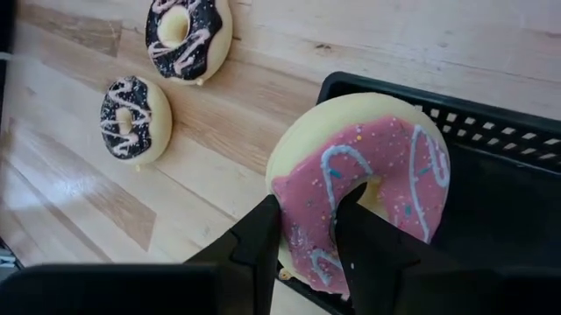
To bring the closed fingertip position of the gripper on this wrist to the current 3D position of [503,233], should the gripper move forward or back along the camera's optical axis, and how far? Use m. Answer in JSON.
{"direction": "forward", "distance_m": 0.042}

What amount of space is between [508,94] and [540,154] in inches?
1.44

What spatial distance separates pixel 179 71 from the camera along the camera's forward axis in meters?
0.224

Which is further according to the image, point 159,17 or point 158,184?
point 158,184

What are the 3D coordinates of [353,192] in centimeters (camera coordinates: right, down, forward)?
(2.6, 1.2, 10.3)

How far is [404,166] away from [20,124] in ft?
1.833

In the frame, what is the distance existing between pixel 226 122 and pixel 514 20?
195 millimetres

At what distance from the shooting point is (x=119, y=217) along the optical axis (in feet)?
1.052

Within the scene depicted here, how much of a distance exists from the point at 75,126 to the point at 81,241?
0.147m

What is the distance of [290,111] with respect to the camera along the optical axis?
21.1cm

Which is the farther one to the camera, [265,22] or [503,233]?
[265,22]

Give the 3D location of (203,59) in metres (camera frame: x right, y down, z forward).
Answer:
(-0.059, -0.075, 0.216)

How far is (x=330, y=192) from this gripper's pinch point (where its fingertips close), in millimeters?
17

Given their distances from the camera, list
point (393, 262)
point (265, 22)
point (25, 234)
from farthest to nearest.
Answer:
point (25, 234) > point (265, 22) > point (393, 262)

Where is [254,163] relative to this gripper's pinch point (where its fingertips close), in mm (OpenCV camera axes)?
(-32, -15, 119)

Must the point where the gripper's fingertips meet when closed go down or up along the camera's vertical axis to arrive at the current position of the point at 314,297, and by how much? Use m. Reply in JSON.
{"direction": "down", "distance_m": 0.053}

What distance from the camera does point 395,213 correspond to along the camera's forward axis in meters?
0.112

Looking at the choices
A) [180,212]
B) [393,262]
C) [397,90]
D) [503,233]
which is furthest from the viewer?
[180,212]

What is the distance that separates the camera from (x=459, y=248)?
0.161 metres

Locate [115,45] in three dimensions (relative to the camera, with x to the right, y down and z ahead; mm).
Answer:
(-182, -125, 310)

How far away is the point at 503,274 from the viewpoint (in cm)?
3.5

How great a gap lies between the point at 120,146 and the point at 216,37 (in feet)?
0.449

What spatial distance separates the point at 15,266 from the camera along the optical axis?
1.524ft

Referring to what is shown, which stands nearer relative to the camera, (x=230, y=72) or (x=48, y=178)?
(x=230, y=72)

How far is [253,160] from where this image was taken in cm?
22.9

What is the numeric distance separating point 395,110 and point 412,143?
0.045 ft

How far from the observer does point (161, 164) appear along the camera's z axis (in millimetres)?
282
